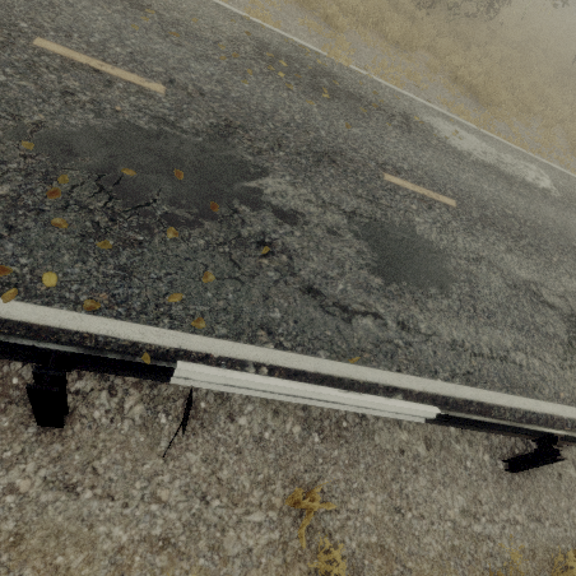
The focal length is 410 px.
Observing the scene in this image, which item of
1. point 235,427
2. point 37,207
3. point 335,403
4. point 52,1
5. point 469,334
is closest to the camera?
point 335,403

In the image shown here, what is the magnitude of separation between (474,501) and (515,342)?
99.5 inches

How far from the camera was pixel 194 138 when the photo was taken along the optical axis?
18.3 ft

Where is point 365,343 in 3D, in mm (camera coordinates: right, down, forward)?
(949, 676, 4858)

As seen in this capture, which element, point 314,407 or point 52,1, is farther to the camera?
point 52,1

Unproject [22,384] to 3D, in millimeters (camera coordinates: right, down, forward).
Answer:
(-2161, 797, 3574)

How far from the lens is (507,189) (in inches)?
331

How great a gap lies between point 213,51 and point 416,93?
5.33 m

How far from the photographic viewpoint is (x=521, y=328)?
6.07 meters

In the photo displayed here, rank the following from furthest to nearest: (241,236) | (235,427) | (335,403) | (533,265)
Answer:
(533,265) > (241,236) > (235,427) > (335,403)

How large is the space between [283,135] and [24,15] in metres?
3.55

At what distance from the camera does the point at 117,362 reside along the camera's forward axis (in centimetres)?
313

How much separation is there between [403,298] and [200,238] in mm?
2745

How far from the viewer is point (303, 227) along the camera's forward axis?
5.46m

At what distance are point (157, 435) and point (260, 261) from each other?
7.13 feet

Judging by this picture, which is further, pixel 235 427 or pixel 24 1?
pixel 24 1

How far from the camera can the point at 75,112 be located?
16.7 feet

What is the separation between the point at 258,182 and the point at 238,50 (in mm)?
3252

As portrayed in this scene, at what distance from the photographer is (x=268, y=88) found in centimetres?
694

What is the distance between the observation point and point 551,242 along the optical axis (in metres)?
7.82

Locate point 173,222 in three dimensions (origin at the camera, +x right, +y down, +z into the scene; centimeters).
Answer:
(-126, -73, 476)

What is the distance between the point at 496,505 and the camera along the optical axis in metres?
4.49

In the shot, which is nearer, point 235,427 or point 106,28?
point 235,427
